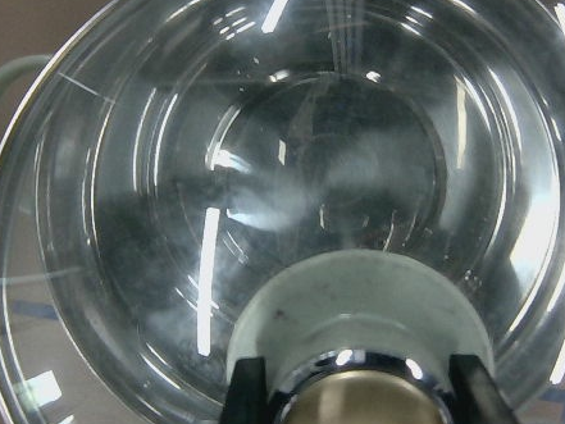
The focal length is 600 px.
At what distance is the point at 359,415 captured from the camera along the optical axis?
0.137 metres

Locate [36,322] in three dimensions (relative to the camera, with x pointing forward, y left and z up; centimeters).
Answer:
(21.5, 8.5, -3.8)

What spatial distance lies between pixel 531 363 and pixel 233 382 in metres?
0.149

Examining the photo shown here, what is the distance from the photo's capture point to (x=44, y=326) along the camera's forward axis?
0.711ft

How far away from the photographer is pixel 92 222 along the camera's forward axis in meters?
0.227

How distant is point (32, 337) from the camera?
0.213 m

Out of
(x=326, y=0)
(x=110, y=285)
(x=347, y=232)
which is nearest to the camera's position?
(x=326, y=0)

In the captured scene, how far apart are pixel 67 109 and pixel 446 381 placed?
14.6cm

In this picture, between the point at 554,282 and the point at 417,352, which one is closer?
the point at 417,352

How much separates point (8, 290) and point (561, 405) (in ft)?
1.169

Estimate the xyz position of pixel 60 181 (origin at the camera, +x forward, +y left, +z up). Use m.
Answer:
(0.213, 0.077, 0.011)

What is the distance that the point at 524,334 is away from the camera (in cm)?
24.3

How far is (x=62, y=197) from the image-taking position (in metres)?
0.216

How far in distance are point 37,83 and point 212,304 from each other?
10.9 cm

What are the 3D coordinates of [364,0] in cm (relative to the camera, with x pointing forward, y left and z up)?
(20.6, -2.9, 7.5)

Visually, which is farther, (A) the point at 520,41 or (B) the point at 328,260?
(A) the point at 520,41

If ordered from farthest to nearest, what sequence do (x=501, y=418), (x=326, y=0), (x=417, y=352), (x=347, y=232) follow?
(x=347, y=232) > (x=326, y=0) > (x=417, y=352) > (x=501, y=418)

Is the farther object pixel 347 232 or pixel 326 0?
pixel 347 232

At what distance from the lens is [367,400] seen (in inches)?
5.40

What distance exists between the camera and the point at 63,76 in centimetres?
19.2

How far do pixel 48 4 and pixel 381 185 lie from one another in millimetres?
248

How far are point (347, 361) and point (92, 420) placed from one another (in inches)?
5.20

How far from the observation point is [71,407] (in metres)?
0.224
